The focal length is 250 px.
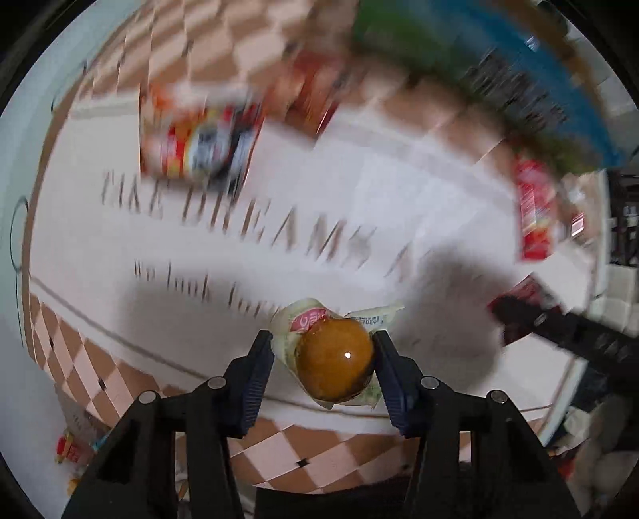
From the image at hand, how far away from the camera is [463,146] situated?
0.171 m

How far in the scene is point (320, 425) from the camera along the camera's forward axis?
17.4 centimetres

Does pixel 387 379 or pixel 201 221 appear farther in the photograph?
pixel 201 221

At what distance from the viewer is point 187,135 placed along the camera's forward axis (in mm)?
130

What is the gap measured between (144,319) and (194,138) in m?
0.143

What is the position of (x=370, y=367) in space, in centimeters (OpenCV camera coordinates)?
(2.1, 4.1, 9.8)

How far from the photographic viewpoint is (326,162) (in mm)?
163

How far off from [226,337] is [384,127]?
7.84 inches

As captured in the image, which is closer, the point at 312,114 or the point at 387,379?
the point at 387,379

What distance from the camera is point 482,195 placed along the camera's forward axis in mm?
175

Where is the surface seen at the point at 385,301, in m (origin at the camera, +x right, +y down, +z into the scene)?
(0.046, 0.021, 0.172)

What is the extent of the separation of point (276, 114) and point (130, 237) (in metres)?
0.151

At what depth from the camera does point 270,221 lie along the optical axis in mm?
163

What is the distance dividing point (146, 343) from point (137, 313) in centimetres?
2.6

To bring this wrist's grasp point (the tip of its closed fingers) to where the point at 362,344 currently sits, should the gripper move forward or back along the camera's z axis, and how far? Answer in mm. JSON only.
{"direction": "back", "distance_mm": 33}

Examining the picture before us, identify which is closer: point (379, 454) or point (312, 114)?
point (312, 114)

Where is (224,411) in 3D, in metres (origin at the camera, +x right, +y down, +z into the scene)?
(-0.030, 0.043, 0.062)

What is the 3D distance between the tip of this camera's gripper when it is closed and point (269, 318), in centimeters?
5.0

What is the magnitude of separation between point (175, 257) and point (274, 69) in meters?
0.176

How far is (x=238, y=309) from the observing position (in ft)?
0.539

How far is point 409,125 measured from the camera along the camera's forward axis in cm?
16.6

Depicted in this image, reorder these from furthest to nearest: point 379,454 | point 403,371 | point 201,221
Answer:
point 379,454 > point 201,221 > point 403,371

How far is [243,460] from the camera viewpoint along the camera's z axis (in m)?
0.171

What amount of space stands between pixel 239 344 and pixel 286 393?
2.05 inches

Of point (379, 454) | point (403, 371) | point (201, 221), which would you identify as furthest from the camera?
point (379, 454)

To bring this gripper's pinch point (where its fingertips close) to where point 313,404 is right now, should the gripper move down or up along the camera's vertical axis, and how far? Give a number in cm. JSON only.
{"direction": "down", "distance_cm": 7.0}

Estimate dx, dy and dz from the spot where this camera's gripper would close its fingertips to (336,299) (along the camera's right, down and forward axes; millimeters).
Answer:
(11, -16, 39)
